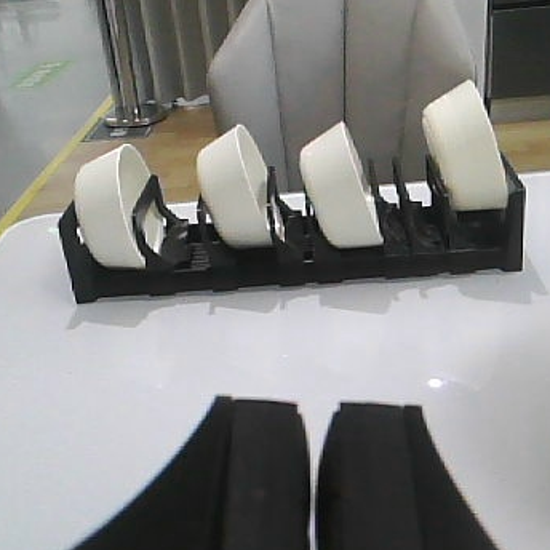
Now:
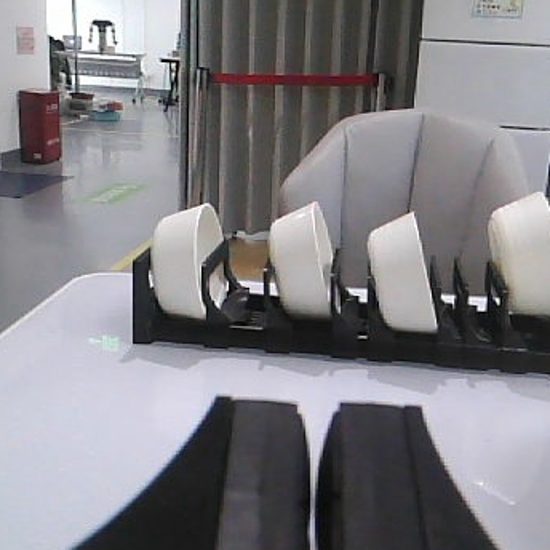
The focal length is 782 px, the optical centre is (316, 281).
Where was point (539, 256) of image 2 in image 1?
[476, 152]
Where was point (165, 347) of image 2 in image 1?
[111, 303]
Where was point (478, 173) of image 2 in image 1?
[412, 24]
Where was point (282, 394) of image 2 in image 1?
[236, 339]
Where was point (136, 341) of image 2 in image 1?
[80, 301]
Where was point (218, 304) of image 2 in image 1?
[157, 248]
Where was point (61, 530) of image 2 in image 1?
[34, 544]
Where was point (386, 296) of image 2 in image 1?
[326, 218]
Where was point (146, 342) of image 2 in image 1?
[90, 301]
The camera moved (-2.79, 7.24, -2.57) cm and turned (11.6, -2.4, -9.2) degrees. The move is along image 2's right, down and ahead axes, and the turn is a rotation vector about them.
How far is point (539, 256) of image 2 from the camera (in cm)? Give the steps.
Same point in image 1: (476, 152)
Lens distortion: small
Without the rotation = (476, 152) rotated by (-11.6, 2.4, 9.2) degrees = (515, 340)
Parallax in y = 340 - 256 = 84 px
Pixels from centre = 340 - 281 = 59 px
Depth = (focal length * move down - pixels from centre * move ahead) / parallax = (782 * 7.24 - 59 * (-2.57)) / 84 = (5661.68 - (-151.63)) / 84 = 5813.31 / 84 = 69.2 cm
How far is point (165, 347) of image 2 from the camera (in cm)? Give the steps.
Same point in image 1: (111, 303)
Lens distortion: small
Without the rotation = (111, 303) rotated by (-11.6, 2.4, 9.2) degrees = (128, 431)
Parallax in y = 431 - 347 = 84 px
Pixels from centre = 431 - 281 = 150 px
Depth = (focal length * move down - pixels from centre * move ahead) / parallax = (782 * 7.24 - 150 * (-2.57)) / 84 = (5661.68 - (-385.5)) / 84 = 6047.18 / 84 = 72.0 cm
